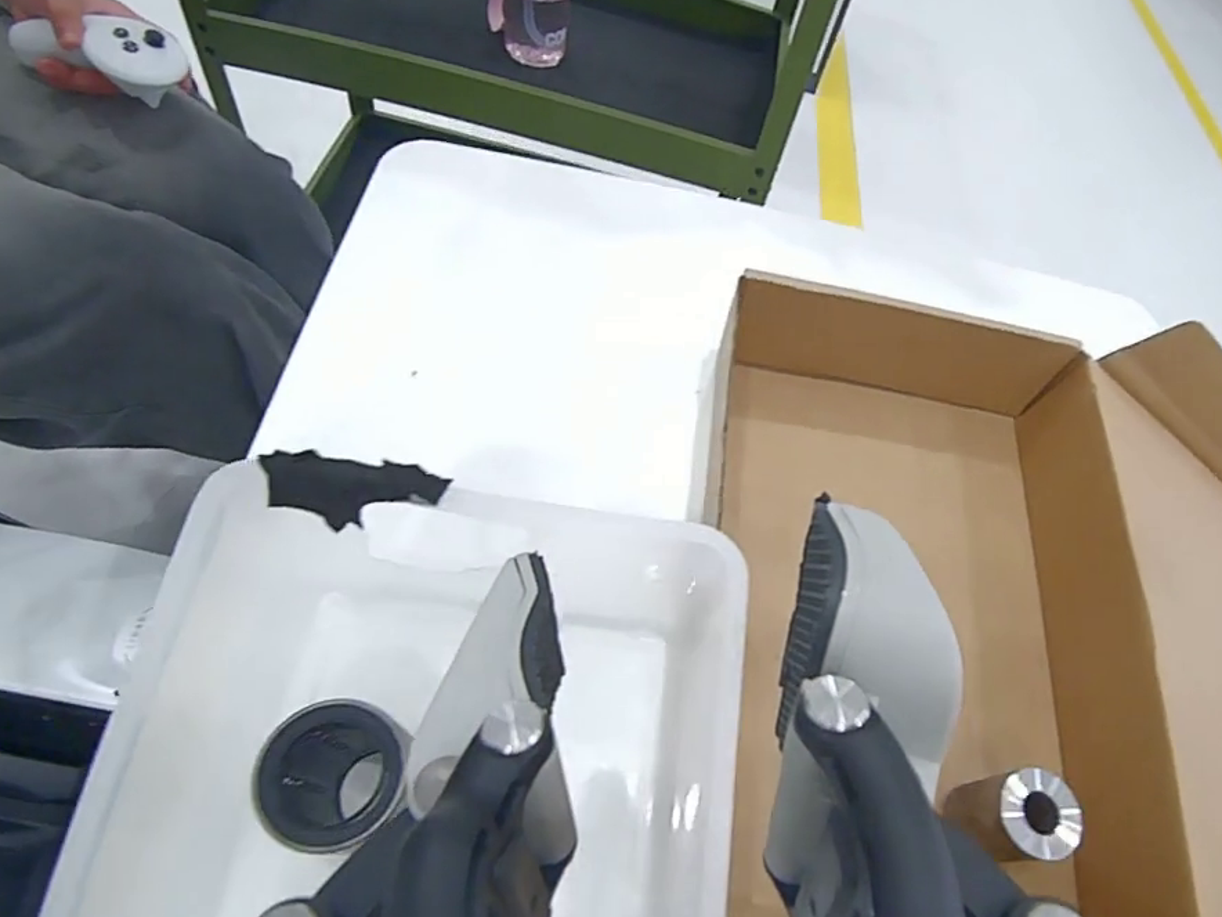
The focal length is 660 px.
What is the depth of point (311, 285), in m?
0.581
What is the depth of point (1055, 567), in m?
0.379
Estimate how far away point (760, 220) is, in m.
0.476
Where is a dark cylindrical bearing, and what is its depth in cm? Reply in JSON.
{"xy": [332, 765], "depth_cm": 24.3}
